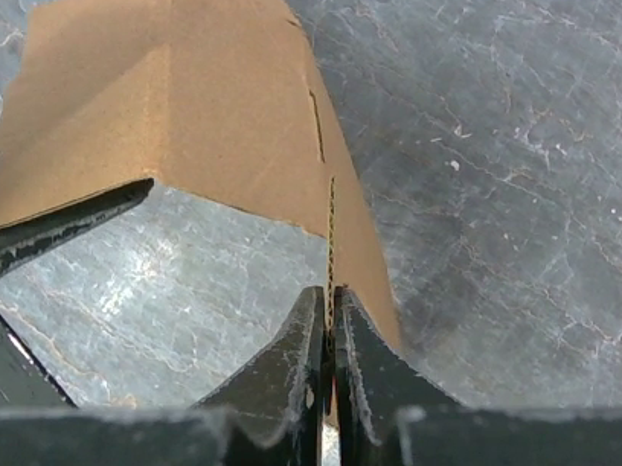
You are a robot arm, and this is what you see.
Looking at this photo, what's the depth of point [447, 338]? Approx. 439 mm.
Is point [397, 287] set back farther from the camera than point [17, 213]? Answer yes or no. Yes.
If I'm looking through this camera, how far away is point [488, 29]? Approx. 430 mm.
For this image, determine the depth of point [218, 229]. Approx. 467 mm.
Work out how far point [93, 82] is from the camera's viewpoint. Approx. 161 mm.
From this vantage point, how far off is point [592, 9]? Approx. 418 mm.
